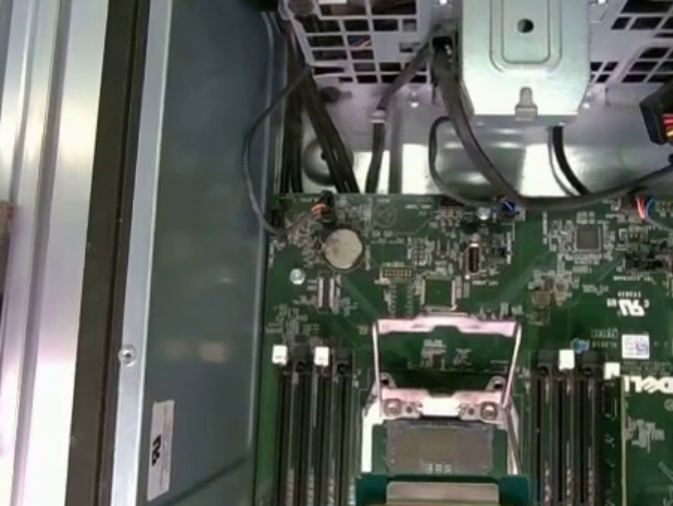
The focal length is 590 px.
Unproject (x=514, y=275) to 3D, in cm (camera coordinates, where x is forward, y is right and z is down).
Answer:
(29.1, 8.9, 1.1)

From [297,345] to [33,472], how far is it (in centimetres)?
16.7

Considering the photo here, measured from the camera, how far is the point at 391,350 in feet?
0.96

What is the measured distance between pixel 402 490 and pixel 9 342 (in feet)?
0.87

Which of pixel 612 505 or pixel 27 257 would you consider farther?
pixel 27 257

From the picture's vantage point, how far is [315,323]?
0.30 m

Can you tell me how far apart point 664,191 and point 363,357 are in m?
0.17

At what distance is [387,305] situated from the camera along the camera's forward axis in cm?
29.6

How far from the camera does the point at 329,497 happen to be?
28.5 cm

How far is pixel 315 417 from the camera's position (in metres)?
0.29

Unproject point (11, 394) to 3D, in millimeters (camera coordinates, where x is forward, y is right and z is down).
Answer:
(331, -180, 79)

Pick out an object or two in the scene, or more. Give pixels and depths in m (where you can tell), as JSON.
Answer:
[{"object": "cpu cover", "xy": [446, 403]}, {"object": "grey drive cage", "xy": [521, 18]}, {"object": "green board", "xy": [611, 288], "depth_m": 0.285}]

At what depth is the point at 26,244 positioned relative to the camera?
1.102 feet

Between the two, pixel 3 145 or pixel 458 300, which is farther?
pixel 3 145

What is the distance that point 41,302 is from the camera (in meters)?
0.34

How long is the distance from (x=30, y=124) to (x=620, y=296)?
0.32 metres

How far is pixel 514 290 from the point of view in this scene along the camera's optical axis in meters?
0.29
